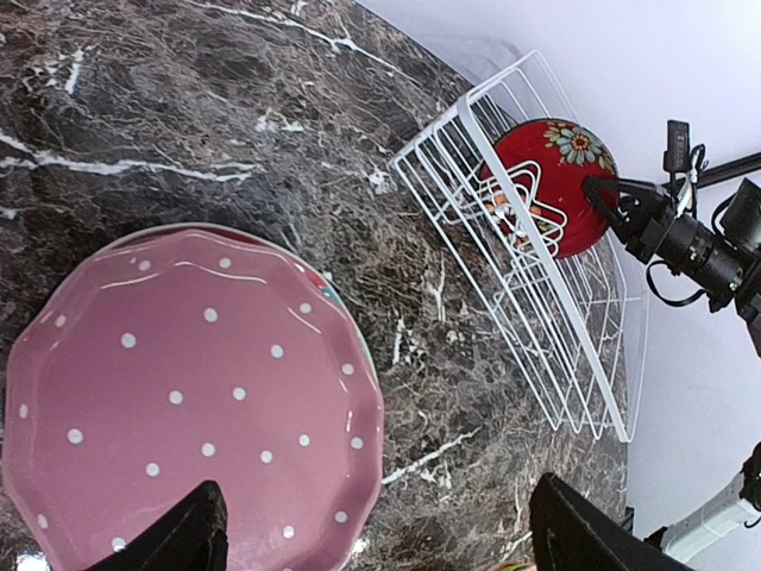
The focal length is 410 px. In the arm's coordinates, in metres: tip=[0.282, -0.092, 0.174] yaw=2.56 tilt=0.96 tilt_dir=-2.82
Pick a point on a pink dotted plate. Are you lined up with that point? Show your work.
Pink dotted plate: pixel (188, 359)
Where the gripper would land, going straight down: (220, 454)
Gap right in the picture ≈ -0.017 m
Gap up in the picture ≈ 0.045 m
Picture right, in the arm's axes = (cos(yaw), sin(yaw)) = (cos(2.56), sin(2.56)) = (-0.836, 0.549)
Picture up, in the arm's axes = (-sin(yaw), cos(yaw)) = (-0.549, -0.836)
Move = gap right × picture right + gap up × picture up = -0.017 × (-0.836, 0.549) + 0.045 × (-0.549, -0.836) = (-0.010, -0.047) m
Target = tip + move = (0.282, -0.092) + (-0.010, -0.047) = (0.272, -0.139) m
Length of the move = √((-0.010)² + (-0.047)²) = 0.048 m
Lined up (within 0.02 m)? 0.048 ≥ 0.02, so no
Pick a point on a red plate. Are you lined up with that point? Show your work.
Red plate: pixel (568, 154)
Where the gripper would land, going straight down: (220, 454)
Gap right in the picture ≈ 0.299 m
Gap up in the picture ≈ 0.260 m
Picture right, in the arm's axes = (cos(yaw), sin(yaw)) = (cos(2.56), sin(2.56)) = (-0.836, 0.549)
Picture up, in the arm's axes = (-sin(yaw), cos(yaw)) = (-0.549, -0.836)
Move = gap right × picture right + gap up × picture up = 0.299 × (-0.836, 0.549) + 0.260 × (-0.549, -0.836) = (-0.393, -0.053) m
Target = tip + move = (0.282, -0.092) + (-0.393, -0.053) = (-0.111, -0.145) m
Length of the move = √((-0.393)² + (-0.053)²) = 0.397 m
Lined up (within 0.02 m)? 0.397 ≥ 0.02, so no
